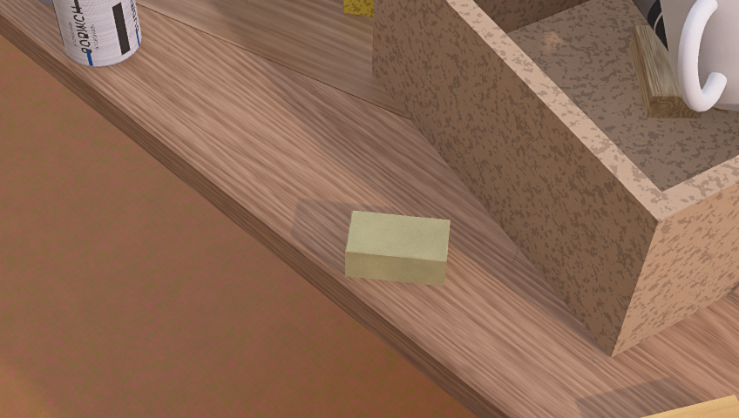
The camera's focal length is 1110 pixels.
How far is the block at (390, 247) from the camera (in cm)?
63.3
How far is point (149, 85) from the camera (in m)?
0.745
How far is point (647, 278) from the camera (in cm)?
56.2
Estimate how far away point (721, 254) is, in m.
0.593
